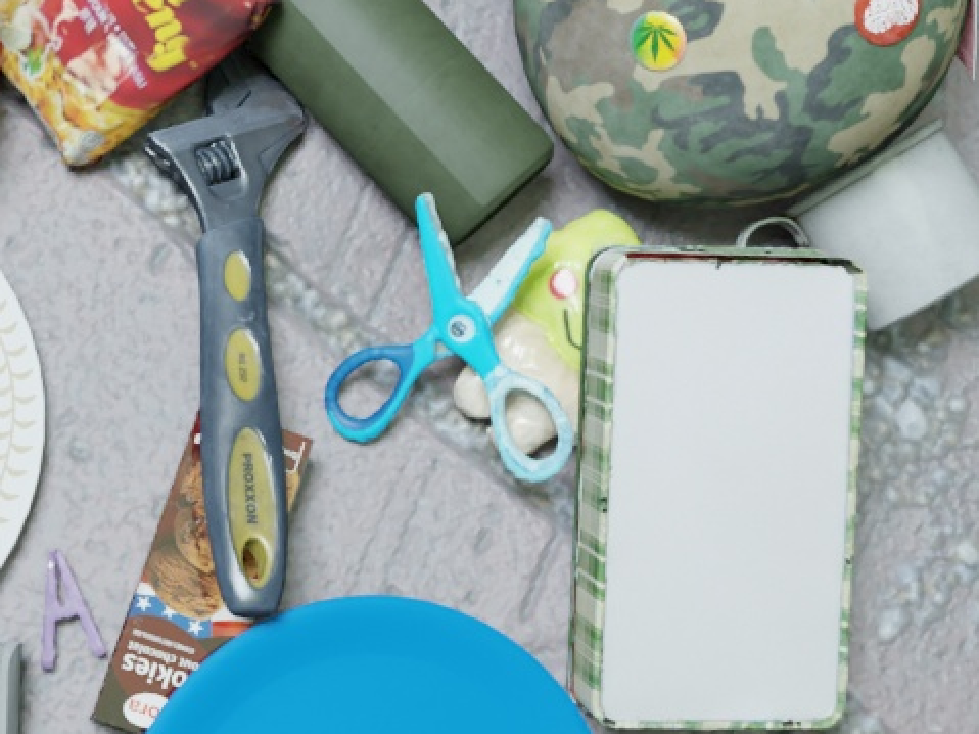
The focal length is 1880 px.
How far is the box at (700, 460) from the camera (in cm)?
80.3
